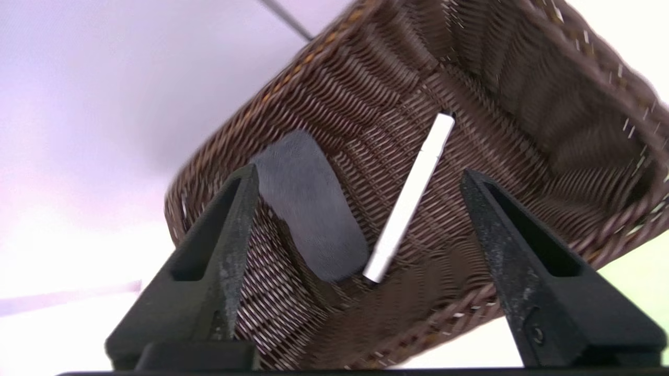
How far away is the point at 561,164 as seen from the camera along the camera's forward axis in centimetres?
22.7

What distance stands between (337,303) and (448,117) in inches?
7.45

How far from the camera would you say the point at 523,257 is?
0.283 ft

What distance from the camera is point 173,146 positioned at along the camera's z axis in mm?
378

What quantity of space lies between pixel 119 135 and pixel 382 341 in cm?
35.1

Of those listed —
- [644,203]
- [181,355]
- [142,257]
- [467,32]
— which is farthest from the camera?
[142,257]

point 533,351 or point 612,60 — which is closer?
point 533,351

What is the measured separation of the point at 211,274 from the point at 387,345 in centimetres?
14.7

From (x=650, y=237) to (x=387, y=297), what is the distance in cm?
16.0

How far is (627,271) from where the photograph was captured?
22.4 cm

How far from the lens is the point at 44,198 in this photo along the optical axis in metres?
0.384

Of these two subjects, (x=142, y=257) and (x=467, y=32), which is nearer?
(x=467, y=32)

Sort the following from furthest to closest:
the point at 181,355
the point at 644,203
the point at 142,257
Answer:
1. the point at 142,257
2. the point at 644,203
3. the point at 181,355

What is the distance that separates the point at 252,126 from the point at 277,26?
0.147 m

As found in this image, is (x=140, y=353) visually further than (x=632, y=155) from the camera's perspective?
No

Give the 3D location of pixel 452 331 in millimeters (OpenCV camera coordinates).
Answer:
(63, 76, 179)

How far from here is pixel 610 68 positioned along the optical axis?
0.524 feet

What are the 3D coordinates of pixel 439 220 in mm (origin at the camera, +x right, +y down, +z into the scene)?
(86, 25, 276)

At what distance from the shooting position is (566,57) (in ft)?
0.560

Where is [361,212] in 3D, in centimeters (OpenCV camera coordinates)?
(2.5, 2.0, 30.6)

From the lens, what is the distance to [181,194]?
28.2 cm

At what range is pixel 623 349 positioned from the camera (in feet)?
0.205

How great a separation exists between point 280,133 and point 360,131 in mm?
79
